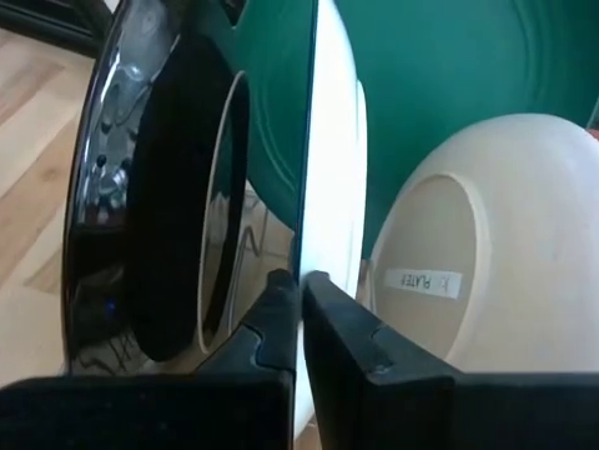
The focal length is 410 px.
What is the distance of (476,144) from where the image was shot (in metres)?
0.195

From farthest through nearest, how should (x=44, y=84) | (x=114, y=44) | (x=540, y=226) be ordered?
(x=44, y=84) → (x=540, y=226) → (x=114, y=44)

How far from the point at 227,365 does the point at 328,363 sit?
0.024 metres

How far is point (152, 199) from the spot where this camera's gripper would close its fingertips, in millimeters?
55

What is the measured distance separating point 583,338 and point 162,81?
15.4cm

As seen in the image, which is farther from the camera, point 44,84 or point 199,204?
point 44,84

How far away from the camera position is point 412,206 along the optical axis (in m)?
0.218

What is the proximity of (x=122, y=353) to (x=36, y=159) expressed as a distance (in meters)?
0.278

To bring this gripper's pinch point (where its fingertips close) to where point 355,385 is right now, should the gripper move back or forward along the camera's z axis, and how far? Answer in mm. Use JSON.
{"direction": "back", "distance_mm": 47}

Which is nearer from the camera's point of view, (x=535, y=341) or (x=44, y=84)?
(x=535, y=341)

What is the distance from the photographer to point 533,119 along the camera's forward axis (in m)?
0.185

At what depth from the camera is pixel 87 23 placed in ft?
1.348

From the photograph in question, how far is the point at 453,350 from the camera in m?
0.165

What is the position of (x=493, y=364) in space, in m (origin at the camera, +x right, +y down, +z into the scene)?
(0.071, 0.051, 0.152)

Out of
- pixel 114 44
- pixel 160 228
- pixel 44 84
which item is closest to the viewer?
pixel 114 44

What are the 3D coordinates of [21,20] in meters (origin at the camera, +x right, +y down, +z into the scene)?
(-0.304, -0.223, 0.418)

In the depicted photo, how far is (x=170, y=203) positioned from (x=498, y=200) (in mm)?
130

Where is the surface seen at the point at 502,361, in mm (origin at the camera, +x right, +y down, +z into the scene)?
(73, 49, 150)

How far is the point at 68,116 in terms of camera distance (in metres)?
0.365

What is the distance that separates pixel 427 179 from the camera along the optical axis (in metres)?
0.211

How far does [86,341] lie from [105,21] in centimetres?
42.0

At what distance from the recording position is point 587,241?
14.2 cm

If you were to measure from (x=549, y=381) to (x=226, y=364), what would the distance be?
4.1 centimetres

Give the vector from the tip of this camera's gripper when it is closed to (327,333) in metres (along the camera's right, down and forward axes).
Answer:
(0.002, 0.003, -0.033)

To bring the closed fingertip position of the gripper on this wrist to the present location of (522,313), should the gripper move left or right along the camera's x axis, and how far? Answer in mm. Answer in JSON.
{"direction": "right", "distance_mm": 75}

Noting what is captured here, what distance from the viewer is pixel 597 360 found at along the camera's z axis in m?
0.130

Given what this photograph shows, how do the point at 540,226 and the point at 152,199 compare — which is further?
the point at 540,226
